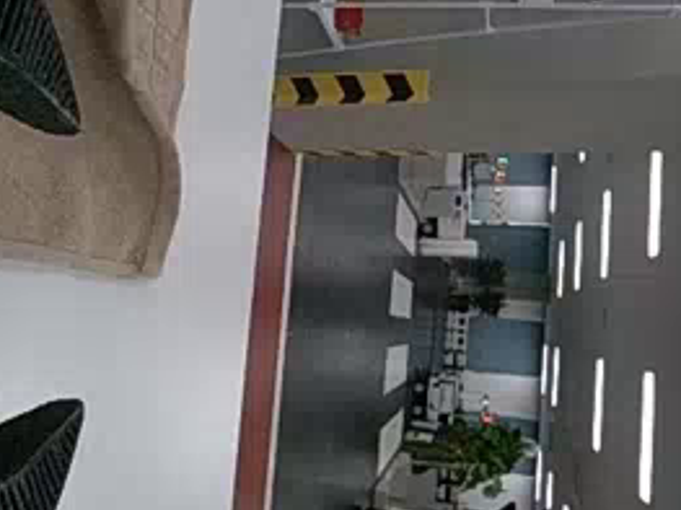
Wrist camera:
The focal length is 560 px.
Of pixel (x=3, y=94) and pixel (x=482, y=399), the shallower in depth is pixel (x=3, y=94).
From the viewpoint of this photo, pixel (x=516, y=374) is 44 ft away.
From where the picture was taken, pixel (x=340, y=503) is about 16 ft away.
The z-distance from the camera to pixel (x=317, y=86) is 7 ft.
